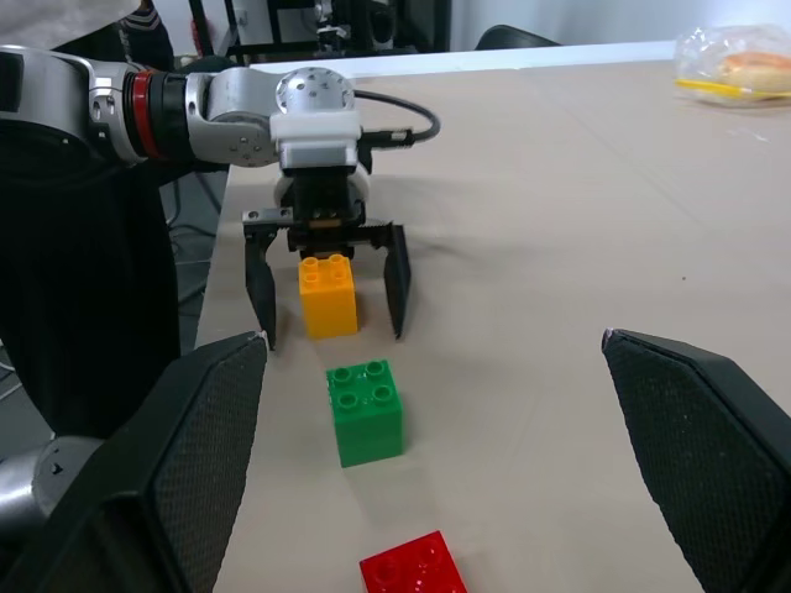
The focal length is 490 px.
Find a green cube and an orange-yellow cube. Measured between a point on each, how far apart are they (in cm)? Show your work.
Green cube: at (363, 394), depth: about 21.7 cm
Orange-yellow cube: at (325, 278), depth: about 28.0 cm
Gap across the image: about 5.9 cm
Depth gap = 28.0 - 21.7 = 6.3 cm
Distance = sqrt(gap across the image^2 + depth gap^2) = sqrt(5.9^2 + 6.3^2) = 8.6 cm
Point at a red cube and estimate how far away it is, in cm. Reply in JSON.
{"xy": [418, 567], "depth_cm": 16.3}
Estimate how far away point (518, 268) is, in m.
0.339
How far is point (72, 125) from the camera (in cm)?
30.9
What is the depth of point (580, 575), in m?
0.185
